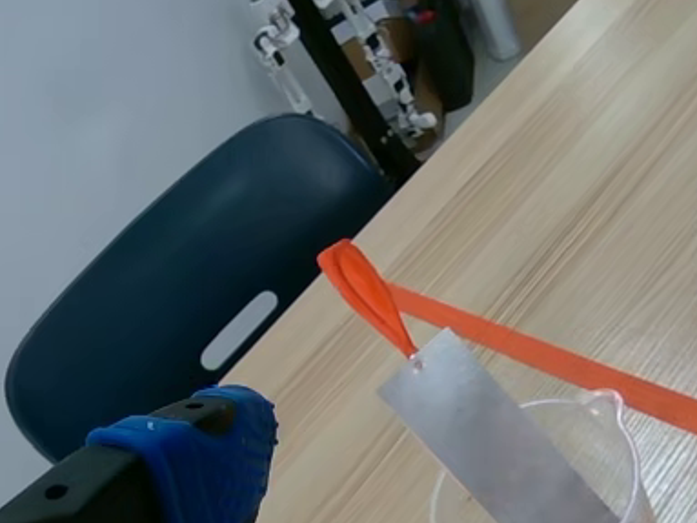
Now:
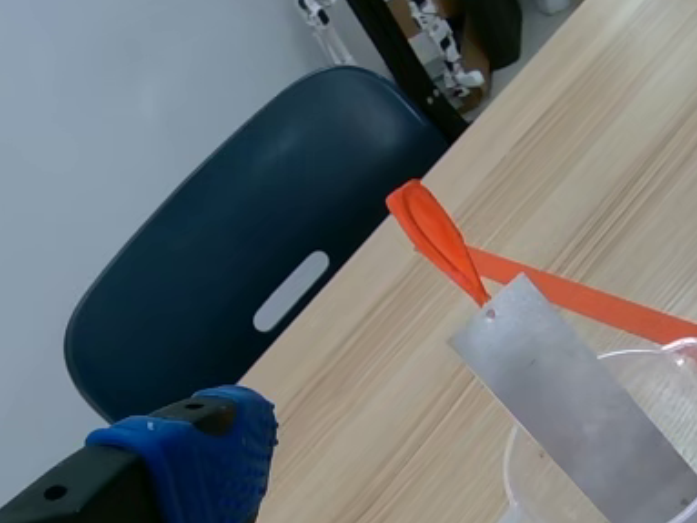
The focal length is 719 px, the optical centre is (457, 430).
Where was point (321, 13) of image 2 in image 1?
[276, 55]
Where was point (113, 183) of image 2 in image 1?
[62, 217]
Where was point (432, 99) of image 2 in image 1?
[386, 139]
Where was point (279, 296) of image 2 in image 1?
[227, 334]
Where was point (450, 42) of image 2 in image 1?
[404, 85]
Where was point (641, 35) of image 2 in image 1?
[575, 93]
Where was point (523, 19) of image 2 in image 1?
[475, 63]
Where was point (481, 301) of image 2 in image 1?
[408, 353]
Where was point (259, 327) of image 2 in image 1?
[206, 365]
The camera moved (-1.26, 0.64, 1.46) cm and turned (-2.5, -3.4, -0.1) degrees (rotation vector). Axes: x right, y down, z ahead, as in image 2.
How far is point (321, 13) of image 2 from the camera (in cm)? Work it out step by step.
Same point in image 1: (276, 55)
Lens distortion: small
Corrected for the turn = (276, 55) rotated by (2.5, 3.4, 0.1) degrees = (318, 19)
Shift in y = 19 - 13 = 6 px, too small to triangulate
Estimated depth ≈ 167.8 cm
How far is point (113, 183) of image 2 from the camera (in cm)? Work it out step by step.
Same point in image 1: (62, 217)
Lens distortion: small
Corrected for the turn = (62, 217) rotated by (2.5, 3.4, 0.1) degrees = (111, 189)
Shift in y = 189 - 183 = 6 px, too small to triangulate
Estimated depth ≈ 116.7 cm
